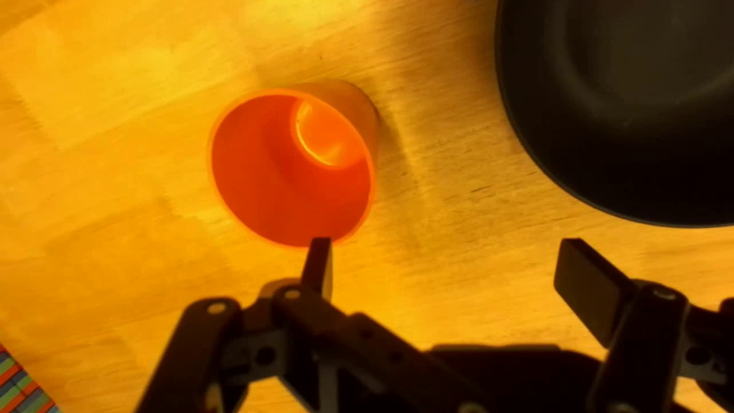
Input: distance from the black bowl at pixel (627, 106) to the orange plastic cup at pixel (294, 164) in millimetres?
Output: 188
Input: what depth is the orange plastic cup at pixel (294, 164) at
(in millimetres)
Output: 258
